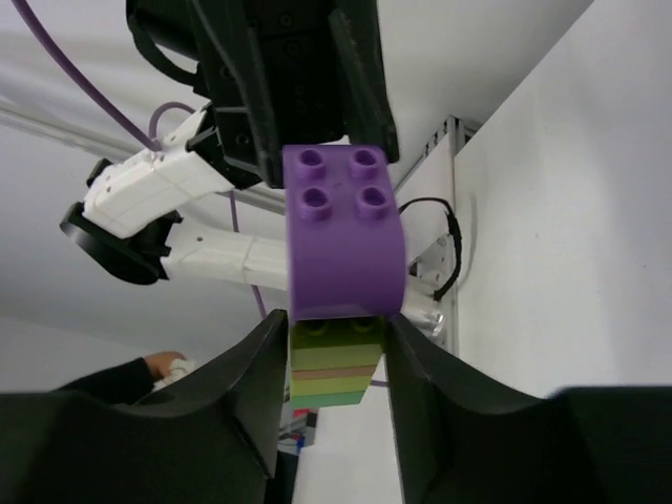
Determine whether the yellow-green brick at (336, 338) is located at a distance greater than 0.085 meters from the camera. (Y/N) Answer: Y.
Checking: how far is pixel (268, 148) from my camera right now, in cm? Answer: 13.2 centimeters.
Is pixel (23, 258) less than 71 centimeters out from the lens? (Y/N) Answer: N.
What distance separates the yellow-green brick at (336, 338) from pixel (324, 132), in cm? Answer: 11.8 centimeters.
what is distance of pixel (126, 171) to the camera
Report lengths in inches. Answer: 15.1 inches.
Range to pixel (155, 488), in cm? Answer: 4.7 centimeters.
